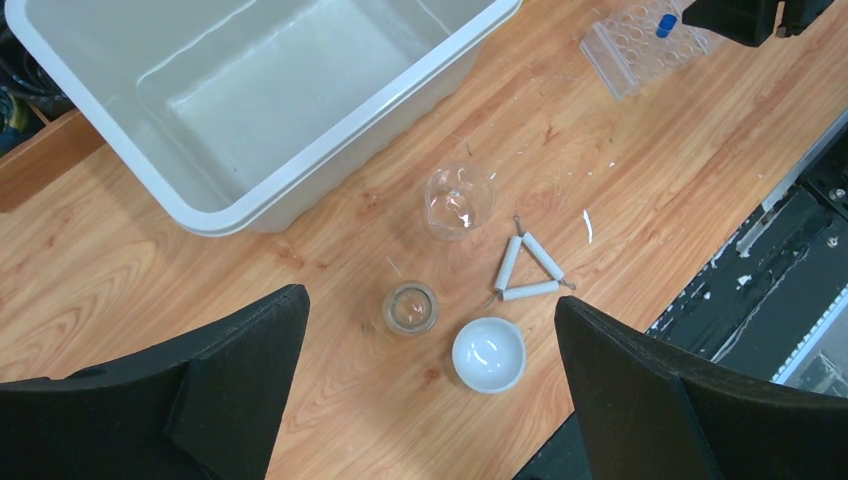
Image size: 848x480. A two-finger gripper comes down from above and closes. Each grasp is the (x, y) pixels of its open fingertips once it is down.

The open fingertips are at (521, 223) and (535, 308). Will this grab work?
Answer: Yes

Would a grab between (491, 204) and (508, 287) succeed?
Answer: No

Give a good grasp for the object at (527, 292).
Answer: [[509, 226], [542, 308]]

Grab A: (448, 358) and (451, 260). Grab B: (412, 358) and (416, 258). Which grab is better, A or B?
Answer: B

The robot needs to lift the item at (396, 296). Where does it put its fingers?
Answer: [[397, 276], [427, 342]]

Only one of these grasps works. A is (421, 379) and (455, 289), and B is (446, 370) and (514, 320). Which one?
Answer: B

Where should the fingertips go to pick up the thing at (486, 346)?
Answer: [[469, 399], [502, 308]]

